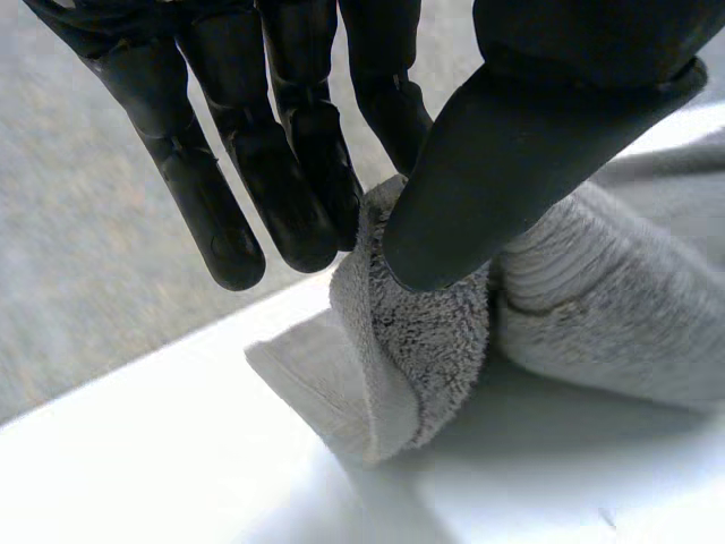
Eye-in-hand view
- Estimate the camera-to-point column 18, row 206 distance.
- Depth: 504 millimetres.
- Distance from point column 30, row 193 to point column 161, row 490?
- Roughly 419 millimetres in a straight line.
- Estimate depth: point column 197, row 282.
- Roughly 590 millimetres.
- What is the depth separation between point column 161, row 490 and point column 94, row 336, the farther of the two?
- The gap is 284 millimetres.
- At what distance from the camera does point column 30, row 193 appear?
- Estimated at 506 millimetres.
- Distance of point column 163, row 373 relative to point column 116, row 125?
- They're about 302 millimetres apart.
